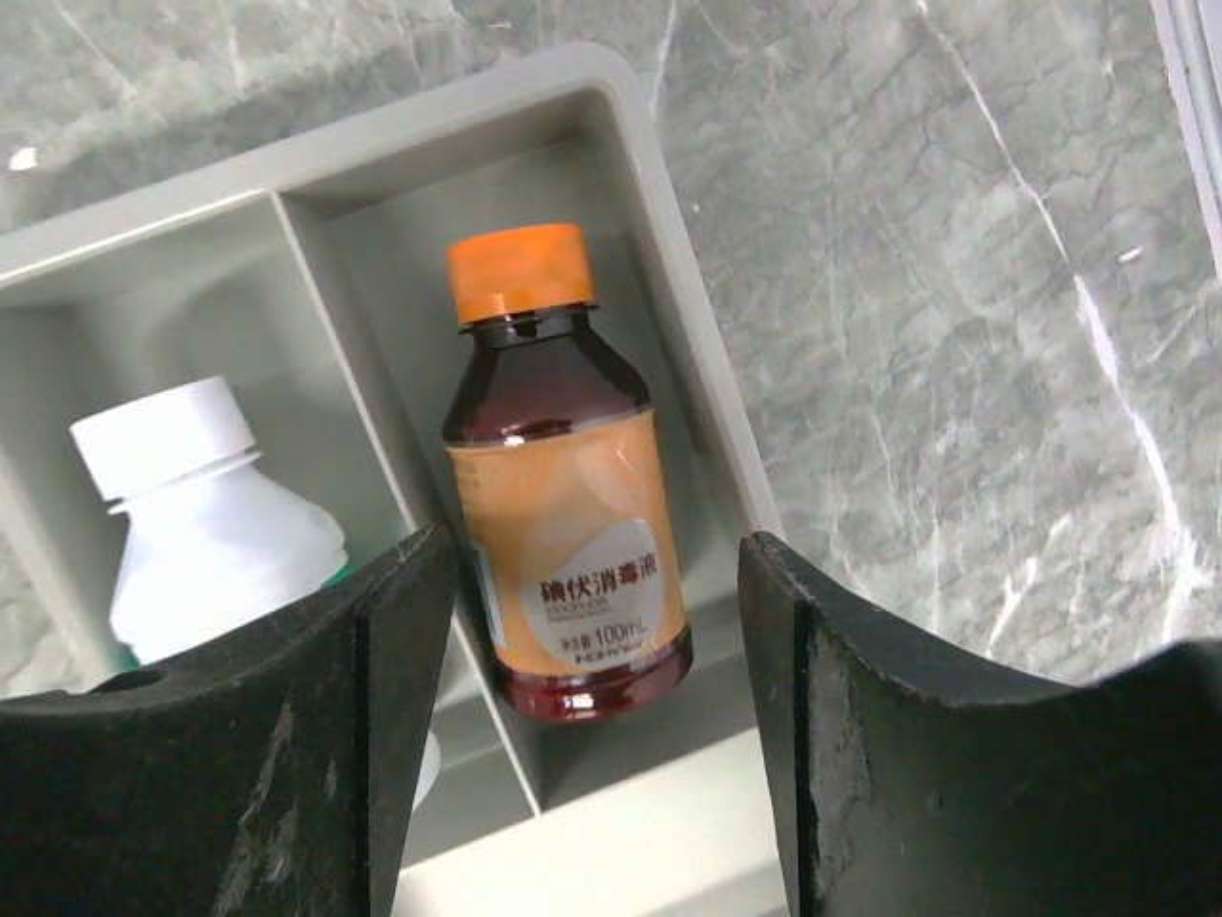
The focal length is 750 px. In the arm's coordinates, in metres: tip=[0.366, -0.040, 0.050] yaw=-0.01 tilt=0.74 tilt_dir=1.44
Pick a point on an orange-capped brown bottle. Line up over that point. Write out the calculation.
Orange-capped brown bottle: at (564, 516)
Going straight down, the gripper lands at: (609, 537)
Gap right in the image: about -0.009 m
Gap up in the image: about 0.005 m
Image right, in the arm's axes = (cos(yaw), sin(yaw)) = (cos(-0.01), sin(-0.01)) = (1.000, -0.010)
Image up, in the arm's axes = (-sin(yaw), cos(yaw)) = (0.010, 1.000)
Move = gap right * image right + gap up * image up = -0.009 * (1.000, -0.010) + 0.005 * (0.010, 1.000) = (-0.009, 0.005) m
New position = tip + move = (0.366, -0.040) + (-0.009, 0.005) = (0.357, -0.035) m
Distance to move = sqrt((-0.009)^2 + 0.005^2) = 0.010 m
Already lined up (within 0.02 m)? 0.010 < 0.02, so yes
